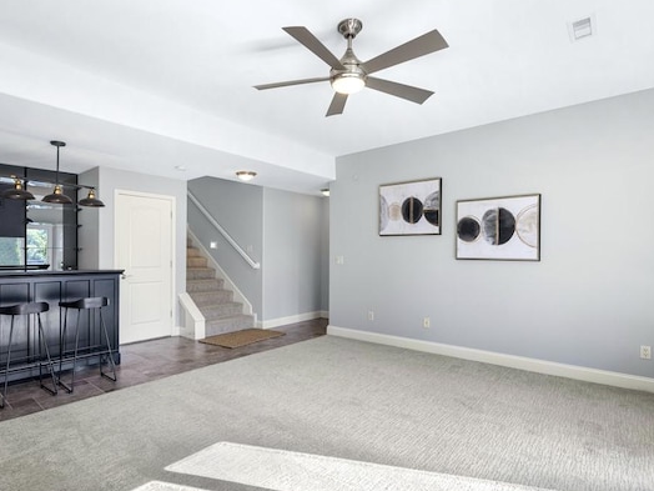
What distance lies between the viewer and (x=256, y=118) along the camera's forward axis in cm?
417

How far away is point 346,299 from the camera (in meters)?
5.82

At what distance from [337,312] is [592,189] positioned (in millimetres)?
3463

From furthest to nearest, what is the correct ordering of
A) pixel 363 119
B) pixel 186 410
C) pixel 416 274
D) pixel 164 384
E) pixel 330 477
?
pixel 416 274, pixel 363 119, pixel 164 384, pixel 186 410, pixel 330 477

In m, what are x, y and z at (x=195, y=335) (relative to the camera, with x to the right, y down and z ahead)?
(-1.96, 1.33, 5.60)

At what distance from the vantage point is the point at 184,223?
6.01 metres

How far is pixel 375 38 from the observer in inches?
107

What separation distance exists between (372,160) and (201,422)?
13.3 ft

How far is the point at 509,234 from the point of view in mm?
4426

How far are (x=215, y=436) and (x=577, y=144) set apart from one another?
168 inches

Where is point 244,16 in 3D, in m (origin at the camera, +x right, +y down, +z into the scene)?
(-0.53, -1.43, 2.42)

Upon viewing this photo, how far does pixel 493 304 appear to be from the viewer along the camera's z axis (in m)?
4.55

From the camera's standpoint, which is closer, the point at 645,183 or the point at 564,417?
the point at 564,417

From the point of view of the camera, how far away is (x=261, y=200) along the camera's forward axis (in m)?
6.47

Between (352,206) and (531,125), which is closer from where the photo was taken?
(531,125)

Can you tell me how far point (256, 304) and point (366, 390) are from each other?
3336mm

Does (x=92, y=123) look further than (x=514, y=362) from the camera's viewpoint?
No

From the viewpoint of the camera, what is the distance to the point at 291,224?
23.1 ft

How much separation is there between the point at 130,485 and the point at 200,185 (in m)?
6.15

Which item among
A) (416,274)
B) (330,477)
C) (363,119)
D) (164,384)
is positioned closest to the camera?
(330,477)

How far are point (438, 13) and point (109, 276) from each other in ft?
13.6

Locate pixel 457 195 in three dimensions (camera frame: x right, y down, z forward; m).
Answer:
(1.56, -0.60, 4.82)

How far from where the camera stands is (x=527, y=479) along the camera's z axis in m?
2.27
